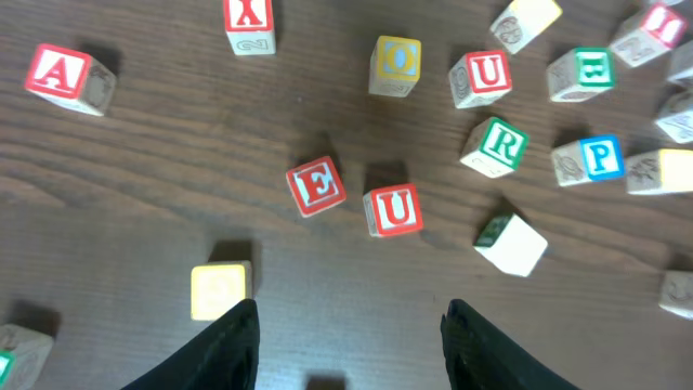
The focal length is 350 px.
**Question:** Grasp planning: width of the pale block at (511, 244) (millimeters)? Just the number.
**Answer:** 39

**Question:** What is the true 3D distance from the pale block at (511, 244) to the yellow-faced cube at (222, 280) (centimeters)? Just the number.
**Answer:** 18.2

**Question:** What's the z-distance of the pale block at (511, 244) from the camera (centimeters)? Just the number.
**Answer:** 22.7

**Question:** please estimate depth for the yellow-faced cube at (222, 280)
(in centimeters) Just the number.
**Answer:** 20.7

